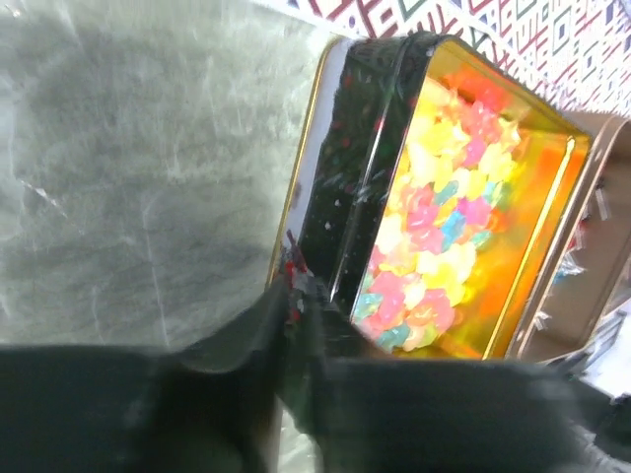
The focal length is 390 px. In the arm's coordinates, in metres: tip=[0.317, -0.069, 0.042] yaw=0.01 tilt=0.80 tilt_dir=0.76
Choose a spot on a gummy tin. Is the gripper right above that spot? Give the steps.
Gummy tin: pixel (361, 138)
Spot straight below the gripper: (255, 255)
Gap right in the picture ~ 0.028 m
Gap up in the picture ~ 0.054 m
Picture right, in the arm's axes = (cos(yaw), sin(yaw)) = (cos(0.01), sin(0.01)) = (1.000, 0.010)
Picture up, in the arm's axes = (-sin(yaw), cos(yaw)) = (-0.010, 1.000)
Move = gap right * picture right + gap up * picture up = 0.028 * (1.000, 0.010) + 0.054 * (-0.010, 1.000) = (0.027, 0.054) m
New position = tip + move = (0.317, -0.069) + (0.027, 0.054) = (0.344, -0.015) m
Length of the move = sqrt(0.027**2 + 0.054**2) = 0.060 m
Lined up (within 0.02 m)? 0.060 >= 0.02, so no
